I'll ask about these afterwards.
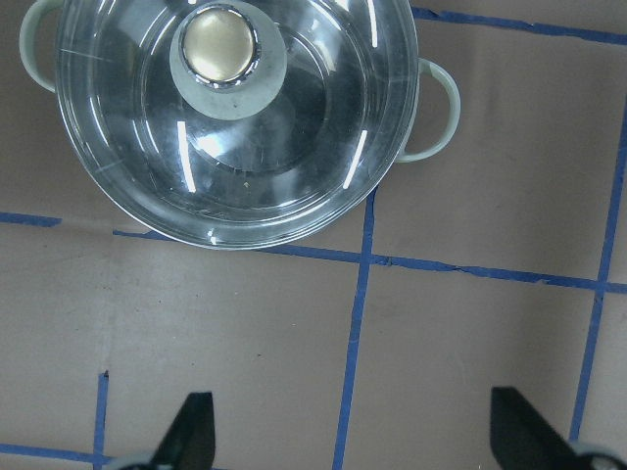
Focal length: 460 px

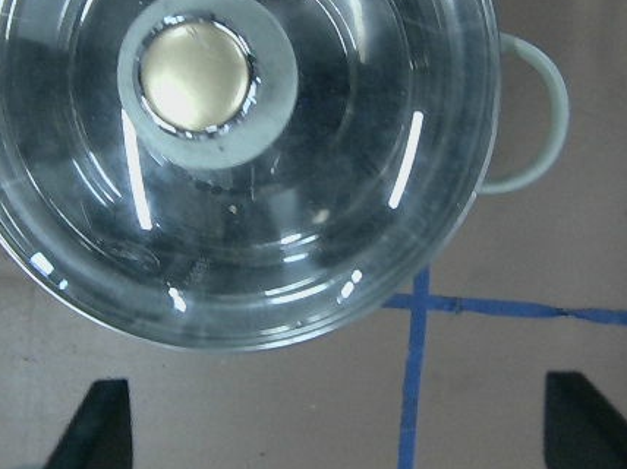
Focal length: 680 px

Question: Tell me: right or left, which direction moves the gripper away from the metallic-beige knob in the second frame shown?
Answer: right

